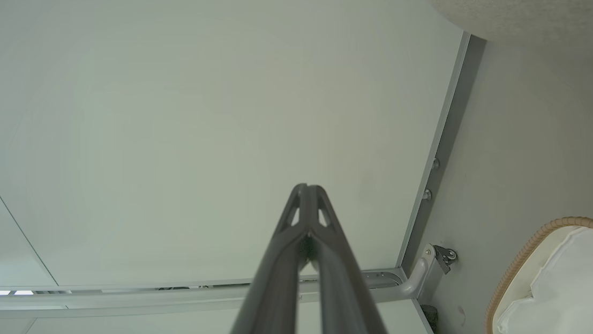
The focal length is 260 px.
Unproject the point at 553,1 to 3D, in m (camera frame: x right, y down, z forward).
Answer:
(0.165, -0.106, 0.157)

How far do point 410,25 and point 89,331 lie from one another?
1.13m

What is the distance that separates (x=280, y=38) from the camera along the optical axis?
545 millimetres

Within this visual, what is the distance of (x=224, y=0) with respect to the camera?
0.51 metres

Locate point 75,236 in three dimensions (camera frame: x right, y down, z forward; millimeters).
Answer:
(-623, 196, 722)

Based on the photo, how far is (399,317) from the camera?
0.74 meters

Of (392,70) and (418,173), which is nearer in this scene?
(392,70)

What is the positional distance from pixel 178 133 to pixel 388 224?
0.66 metres

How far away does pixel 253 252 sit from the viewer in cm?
82.1

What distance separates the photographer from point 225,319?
29.45 inches

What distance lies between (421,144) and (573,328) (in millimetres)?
456

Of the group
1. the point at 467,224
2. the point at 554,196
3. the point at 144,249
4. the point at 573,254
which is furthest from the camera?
the point at 144,249

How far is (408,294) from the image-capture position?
0.78m

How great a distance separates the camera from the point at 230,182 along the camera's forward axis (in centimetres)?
69.3

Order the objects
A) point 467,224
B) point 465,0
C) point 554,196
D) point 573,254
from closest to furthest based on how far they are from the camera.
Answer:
point 465,0
point 573,254
point 554,196
point 467,224

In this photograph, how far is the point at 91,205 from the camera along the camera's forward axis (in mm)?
677

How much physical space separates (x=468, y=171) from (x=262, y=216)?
0.56 meters

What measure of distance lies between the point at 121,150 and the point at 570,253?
2.781ft

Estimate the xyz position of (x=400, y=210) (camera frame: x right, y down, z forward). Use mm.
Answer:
(321, 135, 797)

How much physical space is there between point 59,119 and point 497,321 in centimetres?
93.7

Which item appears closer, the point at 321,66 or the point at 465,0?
the point at 465,0

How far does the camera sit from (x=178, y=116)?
23.48 inches
